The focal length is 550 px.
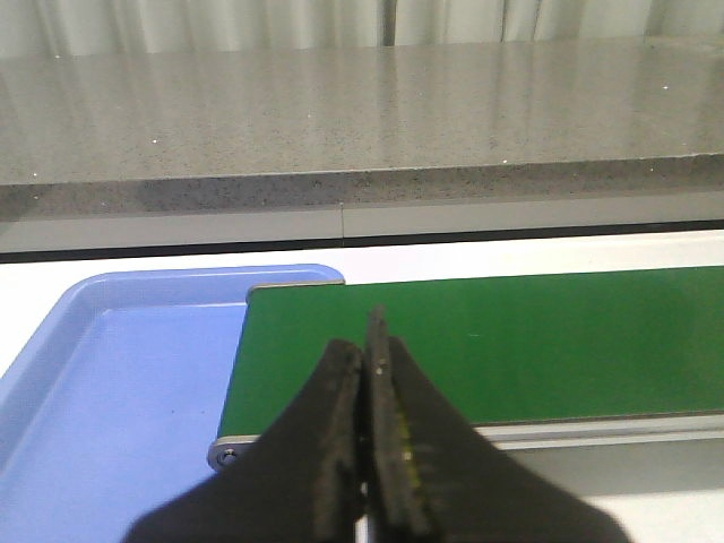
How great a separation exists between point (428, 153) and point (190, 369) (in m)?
0.336

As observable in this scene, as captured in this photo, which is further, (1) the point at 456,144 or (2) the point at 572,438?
(1) the point at 456,144

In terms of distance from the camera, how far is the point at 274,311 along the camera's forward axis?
1.390 feet

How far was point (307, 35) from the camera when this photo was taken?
41.54 inches

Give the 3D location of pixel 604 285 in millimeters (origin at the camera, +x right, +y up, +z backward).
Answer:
(189, -31, -436)

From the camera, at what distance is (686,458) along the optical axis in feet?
1.255

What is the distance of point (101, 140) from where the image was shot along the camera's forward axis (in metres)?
0.675

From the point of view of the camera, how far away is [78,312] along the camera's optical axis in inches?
20.07

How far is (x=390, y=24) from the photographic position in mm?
1091

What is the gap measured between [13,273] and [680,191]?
72.7 centimetres

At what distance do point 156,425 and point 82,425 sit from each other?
56 millimetres

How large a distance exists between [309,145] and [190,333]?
10.25 inches

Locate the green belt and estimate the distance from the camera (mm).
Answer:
(487, 338), 390 mm

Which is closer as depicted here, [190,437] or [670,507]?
[670,507]

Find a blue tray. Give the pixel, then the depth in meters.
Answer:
(69, 386), 0.452 meters

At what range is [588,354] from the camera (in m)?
0.373

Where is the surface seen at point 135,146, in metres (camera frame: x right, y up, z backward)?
(-0.268, 0.117, -0.656)

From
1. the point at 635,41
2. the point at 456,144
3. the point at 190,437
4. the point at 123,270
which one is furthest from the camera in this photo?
the point at 635,41

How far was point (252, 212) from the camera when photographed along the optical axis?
1.991ft
